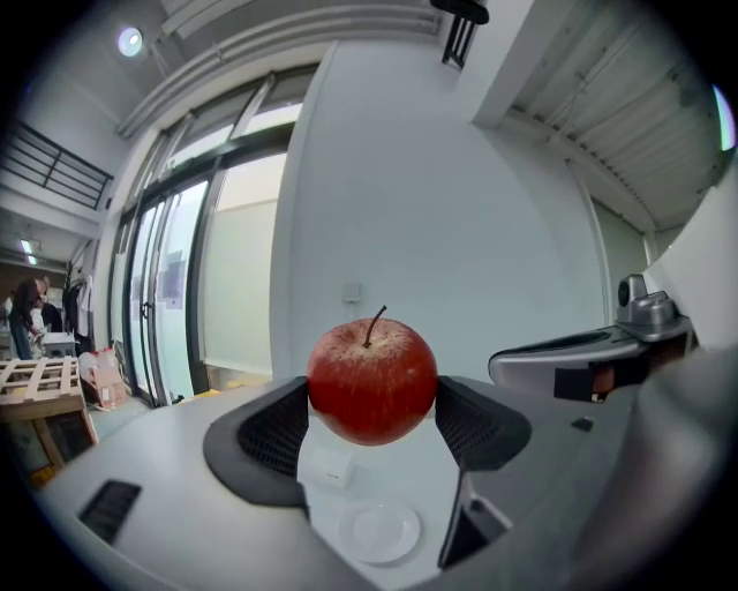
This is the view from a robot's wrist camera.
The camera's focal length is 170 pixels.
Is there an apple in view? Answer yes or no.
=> Yes.
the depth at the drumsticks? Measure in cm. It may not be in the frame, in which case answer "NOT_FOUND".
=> NOT_FOUND
